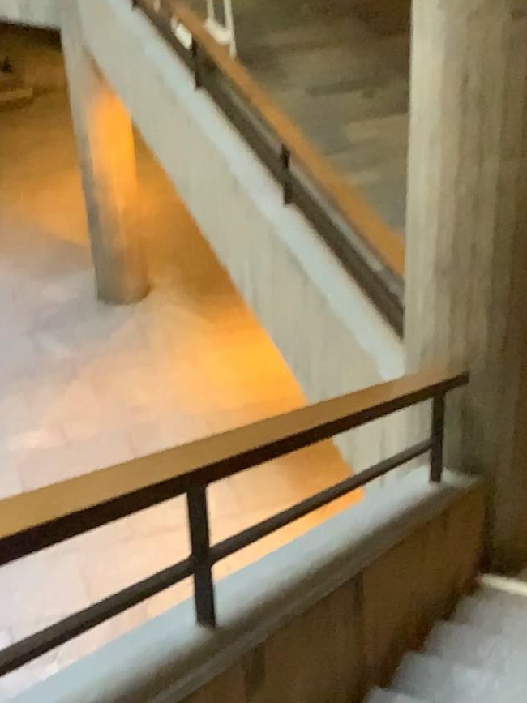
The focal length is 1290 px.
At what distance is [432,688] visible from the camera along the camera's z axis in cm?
368

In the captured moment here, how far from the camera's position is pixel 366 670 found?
352 cm

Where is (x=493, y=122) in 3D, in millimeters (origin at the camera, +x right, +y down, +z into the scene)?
(708, -701, 4045)

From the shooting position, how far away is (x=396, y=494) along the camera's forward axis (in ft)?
12.6

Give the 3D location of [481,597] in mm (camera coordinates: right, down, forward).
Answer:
(787, 889, 4637)

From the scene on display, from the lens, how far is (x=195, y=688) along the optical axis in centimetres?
246

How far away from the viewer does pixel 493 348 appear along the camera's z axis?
4.41 meters

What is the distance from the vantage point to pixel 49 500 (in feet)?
6.53

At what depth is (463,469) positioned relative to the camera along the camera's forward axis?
450 centimetres

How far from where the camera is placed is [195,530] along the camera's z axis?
8.53 feet

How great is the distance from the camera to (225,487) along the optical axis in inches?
108
